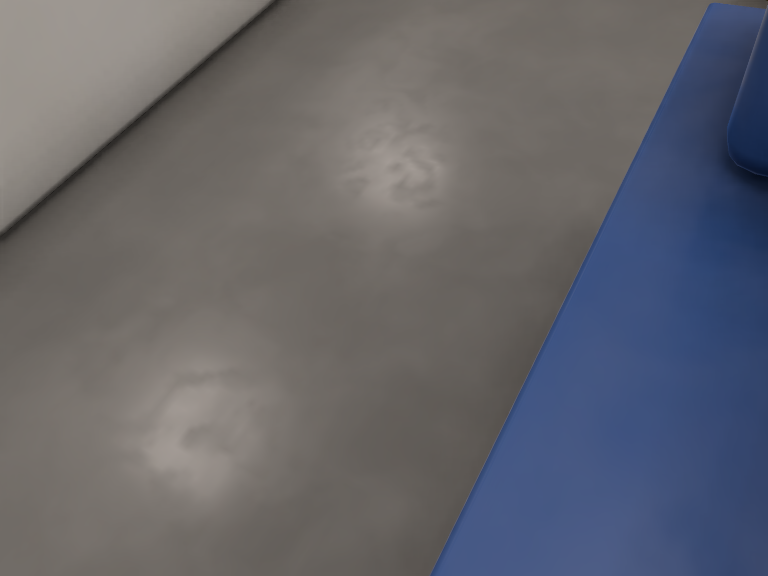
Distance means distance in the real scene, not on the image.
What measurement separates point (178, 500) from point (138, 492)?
1.8 centimetres

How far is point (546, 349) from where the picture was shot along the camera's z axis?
14.4cm

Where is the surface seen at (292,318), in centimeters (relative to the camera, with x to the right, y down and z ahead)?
(-4.2, 1.4, 30.0)

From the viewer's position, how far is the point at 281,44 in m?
0.455

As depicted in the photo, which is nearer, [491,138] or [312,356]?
[312,356]

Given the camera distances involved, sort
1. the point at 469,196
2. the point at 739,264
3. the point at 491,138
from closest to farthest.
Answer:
the point at 739,264, the point at 469,196, the point at 491,138

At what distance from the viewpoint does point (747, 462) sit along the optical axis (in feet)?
0.401

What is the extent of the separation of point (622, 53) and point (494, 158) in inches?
4.74

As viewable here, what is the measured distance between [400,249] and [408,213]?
0.025 m

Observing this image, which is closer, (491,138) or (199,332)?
(199,332)

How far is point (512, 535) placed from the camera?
0.392 ft

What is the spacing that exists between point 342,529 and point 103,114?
0.953 feet

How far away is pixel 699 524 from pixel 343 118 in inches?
12.61

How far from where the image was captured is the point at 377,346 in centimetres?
28.4

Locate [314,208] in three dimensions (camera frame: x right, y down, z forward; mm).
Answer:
(-37, -42, 345)

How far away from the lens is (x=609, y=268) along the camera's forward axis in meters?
0.155

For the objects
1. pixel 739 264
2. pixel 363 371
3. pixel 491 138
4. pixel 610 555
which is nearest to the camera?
pixel 610 555

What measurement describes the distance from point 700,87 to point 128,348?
252 mm

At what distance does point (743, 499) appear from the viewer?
11.8 centimetres

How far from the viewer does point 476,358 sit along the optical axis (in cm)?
27.3

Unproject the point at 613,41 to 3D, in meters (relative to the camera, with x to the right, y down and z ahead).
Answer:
(0.142, -0.152, 0.405)

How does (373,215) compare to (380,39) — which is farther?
(380,39)

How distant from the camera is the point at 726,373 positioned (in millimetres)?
134
